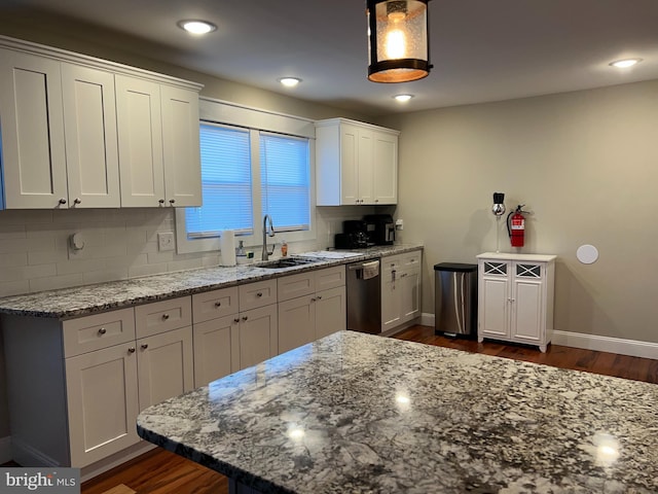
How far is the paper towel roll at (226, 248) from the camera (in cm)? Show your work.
Edges: (227, 230), (228, 266)
Real size: about 29.1 cm
Size in the image = sqrt((228 - 227)^2 + (266 - 230)^2) = 36 px
Focal length: about 480 px
Depth = focal length * real size / size in the image = 480 * 29.1 / 36 = 388.0 cm
